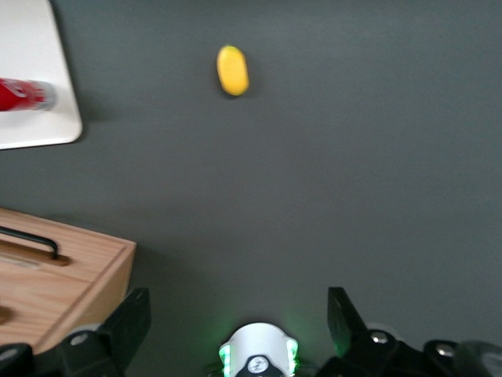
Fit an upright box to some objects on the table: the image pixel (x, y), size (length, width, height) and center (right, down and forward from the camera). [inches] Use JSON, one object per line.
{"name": "yellow mango", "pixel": [233, 76], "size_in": [3.2, 2.0, 1.8], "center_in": [-1.3, -8.2, 21.2]}

